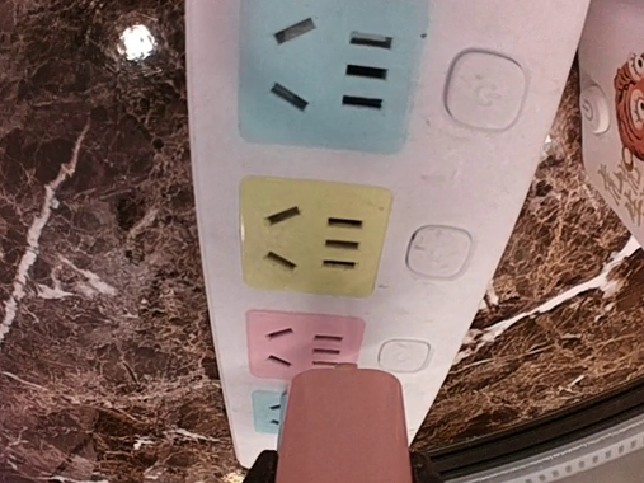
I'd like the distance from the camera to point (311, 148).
approx. 3 inches

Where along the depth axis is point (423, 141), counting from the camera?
approx. 3 inches

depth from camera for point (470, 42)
approx. 3 inches

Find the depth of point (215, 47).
approx. 3 inches

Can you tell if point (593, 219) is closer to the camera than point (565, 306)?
yes

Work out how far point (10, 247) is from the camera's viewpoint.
approx. 6 inches

